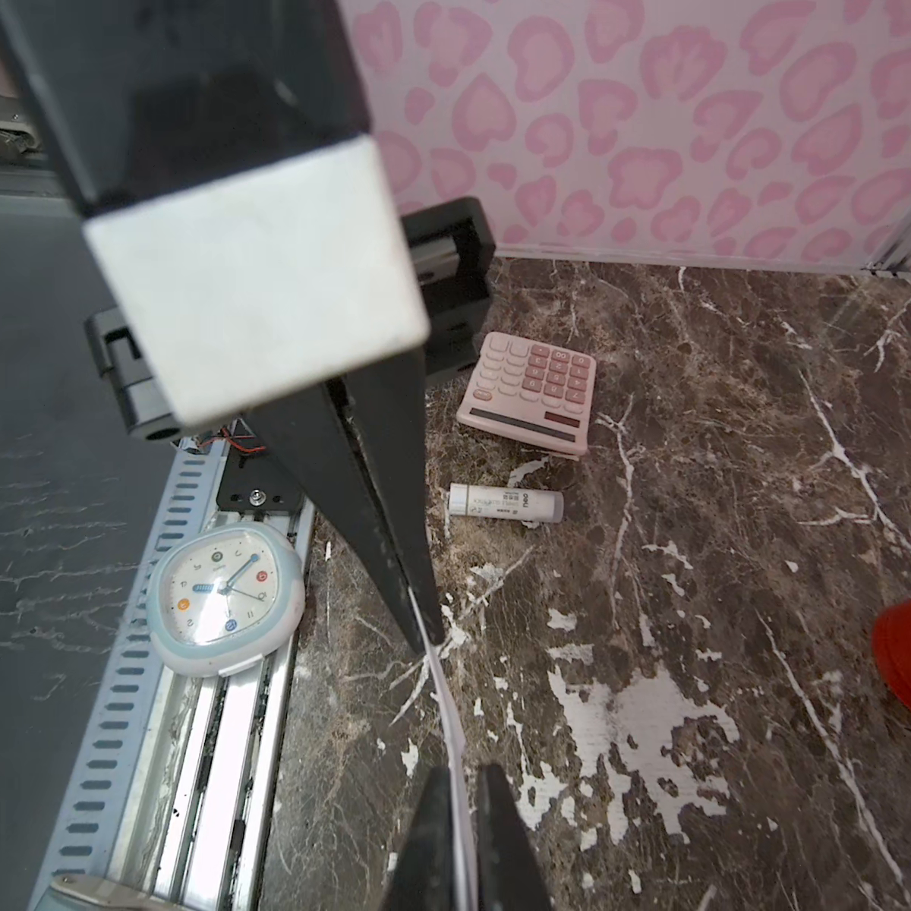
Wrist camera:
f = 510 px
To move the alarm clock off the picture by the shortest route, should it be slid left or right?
left
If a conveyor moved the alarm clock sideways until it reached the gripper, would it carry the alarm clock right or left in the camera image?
right
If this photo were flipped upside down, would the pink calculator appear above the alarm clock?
no
